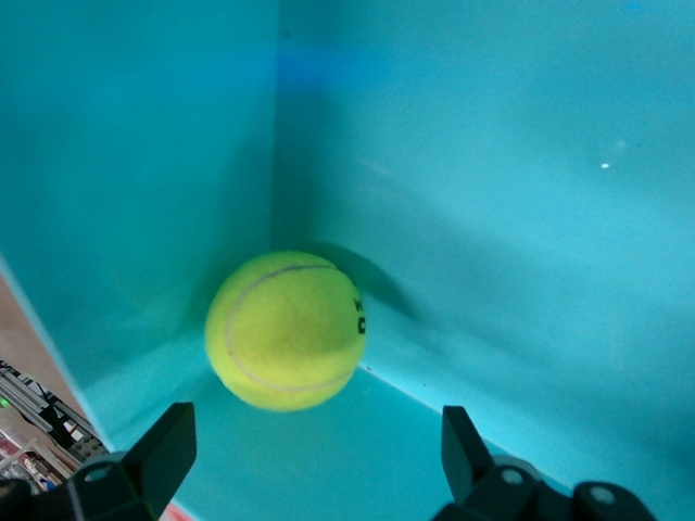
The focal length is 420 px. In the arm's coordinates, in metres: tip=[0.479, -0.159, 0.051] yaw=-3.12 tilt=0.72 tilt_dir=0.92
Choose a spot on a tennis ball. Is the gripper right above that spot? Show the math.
Tennis ball: at (285, 331)
Where the gripper would land: (334, 396)
Offset right in the picture ≈ -0.017 m
Offset up in the picture ≈ 0.032 m
Picture right, in the arm's axes = (cos(yaw), sin(yaw)) = (cos(-3.12), sin(-3.12)) = (-1.000, -0.022)
Picture up, in the arm's axes = (-sin(yaw), cos(yaw)) = (0.022, -1.000)
Move = offset right · picture right + offset up · picture up = -0.017 · (-1.000, -0.022) + 0.032 · (0.022, -1.000) = (0.018, -0.032) m
Goal = tip + move = (0.479, -0.159) + (0.018, -0.032) = (0.497, -0.191) m
Length of the move = √(0.018² + (-0.032)²) = 0.037 m
Lined up (within 0.02 m)? 0.037 ≥ 0.02, so no
